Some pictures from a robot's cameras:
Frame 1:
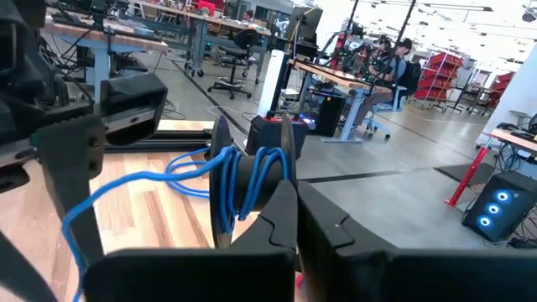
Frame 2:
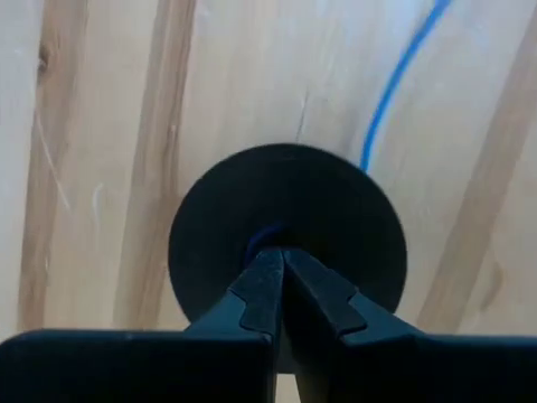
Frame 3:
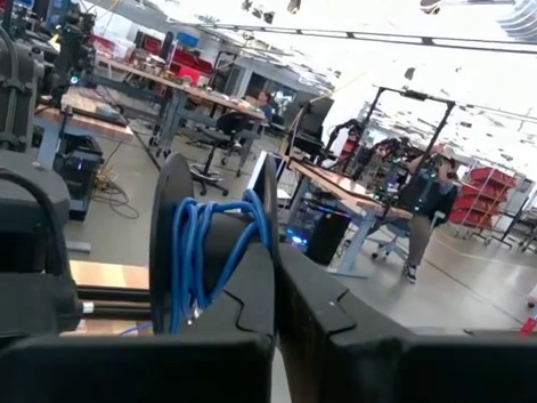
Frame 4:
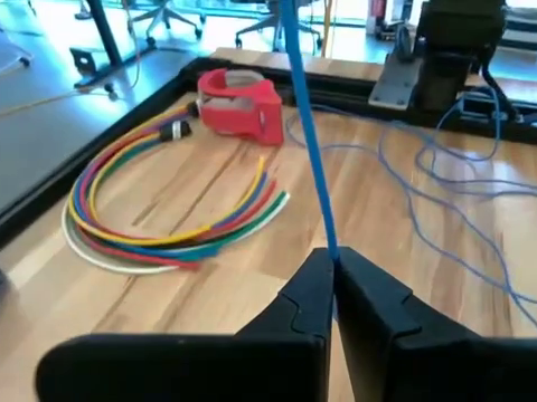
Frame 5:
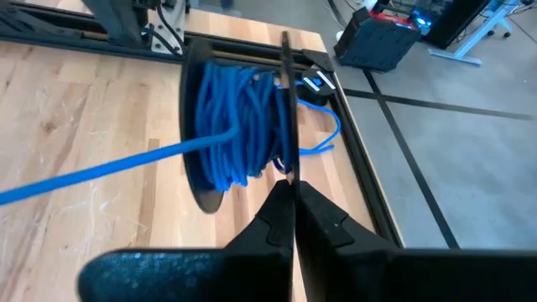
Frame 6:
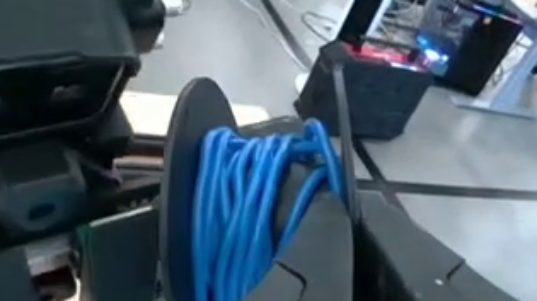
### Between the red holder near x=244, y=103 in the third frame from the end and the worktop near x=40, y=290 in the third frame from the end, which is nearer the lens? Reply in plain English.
The worktop.

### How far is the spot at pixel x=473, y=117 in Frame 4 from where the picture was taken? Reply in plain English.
Looks like 0.45m.

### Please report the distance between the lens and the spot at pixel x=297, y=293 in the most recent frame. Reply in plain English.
It's about 0.07m away.

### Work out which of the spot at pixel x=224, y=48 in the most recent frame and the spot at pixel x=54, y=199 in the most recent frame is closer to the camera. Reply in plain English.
The spot at pixel x=54, y=199 in the most recent frame is closer to the camera.

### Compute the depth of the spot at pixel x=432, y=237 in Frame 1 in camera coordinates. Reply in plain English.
1.96m.

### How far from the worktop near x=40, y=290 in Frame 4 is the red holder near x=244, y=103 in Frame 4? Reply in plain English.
Approximately 0.28m.

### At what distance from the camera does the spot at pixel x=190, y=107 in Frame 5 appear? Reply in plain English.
I'd say 0.10m.

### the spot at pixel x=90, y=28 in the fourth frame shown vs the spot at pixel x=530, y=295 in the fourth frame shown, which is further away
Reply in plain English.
The spot at pixel x=90, y=28 in the fourth frame shown.

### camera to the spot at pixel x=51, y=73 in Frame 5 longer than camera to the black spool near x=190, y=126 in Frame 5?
yes

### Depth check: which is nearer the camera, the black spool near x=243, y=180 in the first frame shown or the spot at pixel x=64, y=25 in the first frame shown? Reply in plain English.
It's the black spool near x=243, y=180 in the first frame shown.

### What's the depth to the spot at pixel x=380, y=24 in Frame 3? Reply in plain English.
4.52m or so.

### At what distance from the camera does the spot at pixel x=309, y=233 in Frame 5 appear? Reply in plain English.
Depth: 0.08m.

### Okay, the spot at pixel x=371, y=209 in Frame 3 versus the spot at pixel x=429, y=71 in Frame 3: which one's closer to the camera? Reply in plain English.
The spot at pixel x=371, y=209 in Frame 3, I think.

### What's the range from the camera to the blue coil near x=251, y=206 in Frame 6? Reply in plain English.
I'd estimate 0.11m.

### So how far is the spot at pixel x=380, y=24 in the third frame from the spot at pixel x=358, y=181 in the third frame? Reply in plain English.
Estimated: 2.10m.

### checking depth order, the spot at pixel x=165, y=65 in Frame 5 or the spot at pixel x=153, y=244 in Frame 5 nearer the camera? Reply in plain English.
The spot at pixel x=153, y=244 in Frame 5, it seems.

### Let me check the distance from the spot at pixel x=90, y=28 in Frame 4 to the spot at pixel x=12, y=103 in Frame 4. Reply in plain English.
That's roughly 1.53m.

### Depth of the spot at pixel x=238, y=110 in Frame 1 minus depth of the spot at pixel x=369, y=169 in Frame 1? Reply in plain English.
The gap is 0.73m.

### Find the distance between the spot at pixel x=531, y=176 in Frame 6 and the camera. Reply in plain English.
Estimated at 2.83m.

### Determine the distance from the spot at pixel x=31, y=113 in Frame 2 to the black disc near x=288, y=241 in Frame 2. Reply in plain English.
Close to 0.11m.

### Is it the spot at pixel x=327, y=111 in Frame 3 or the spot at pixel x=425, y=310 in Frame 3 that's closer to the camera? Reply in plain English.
Going with the spot at pixel x=425, y=310 in Frame 3.

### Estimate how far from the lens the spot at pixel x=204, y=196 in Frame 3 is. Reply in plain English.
Maybe 3.90m.

